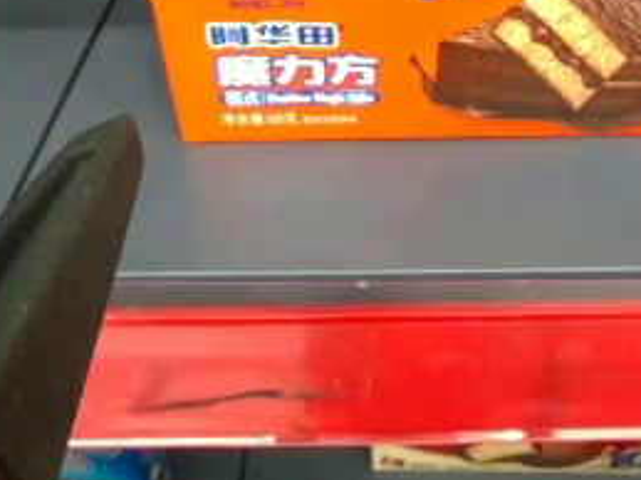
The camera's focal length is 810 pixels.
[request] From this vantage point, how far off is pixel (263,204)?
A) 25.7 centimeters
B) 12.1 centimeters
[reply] A) 25.7 centimeters
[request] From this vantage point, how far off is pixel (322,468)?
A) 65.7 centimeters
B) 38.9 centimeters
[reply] A) 65.7 centimeters
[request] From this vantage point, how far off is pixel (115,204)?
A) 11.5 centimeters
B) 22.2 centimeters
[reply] A) 11.5 centimeters
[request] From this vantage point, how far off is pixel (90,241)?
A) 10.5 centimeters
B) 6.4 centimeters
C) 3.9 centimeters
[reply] A) 10.5 centimeters
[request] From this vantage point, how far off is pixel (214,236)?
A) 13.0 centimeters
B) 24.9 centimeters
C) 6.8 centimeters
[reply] B) 24.9 centimeters
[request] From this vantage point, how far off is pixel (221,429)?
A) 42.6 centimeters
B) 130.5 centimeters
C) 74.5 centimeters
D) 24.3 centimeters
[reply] D) 24.3 centimeters
